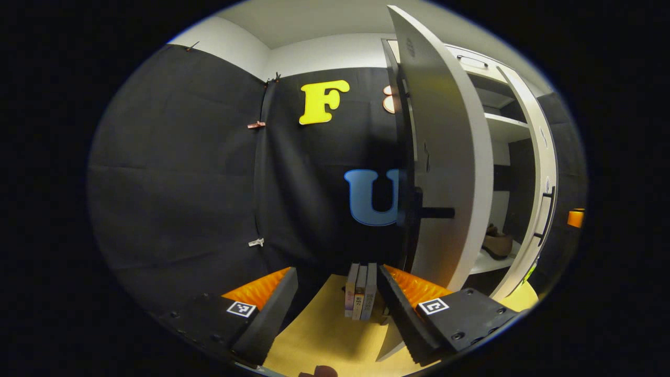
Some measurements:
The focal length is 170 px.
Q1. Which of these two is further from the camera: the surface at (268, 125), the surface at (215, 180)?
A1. The surface at (268, 125).

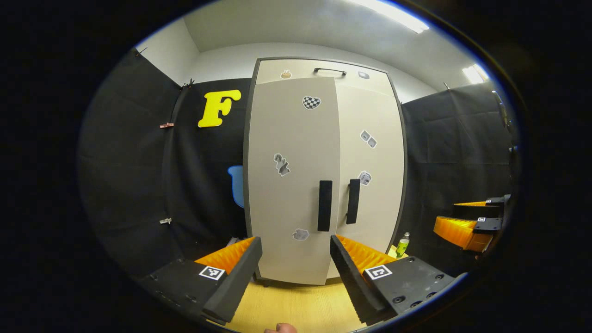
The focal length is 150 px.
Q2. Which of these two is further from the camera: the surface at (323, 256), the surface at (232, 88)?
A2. The surface at (232, 88).

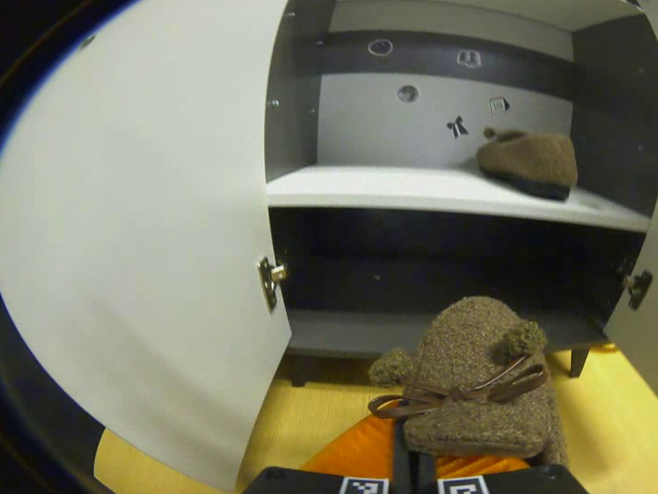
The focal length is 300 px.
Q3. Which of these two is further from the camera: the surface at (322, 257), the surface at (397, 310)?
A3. The surface at (322, 257).

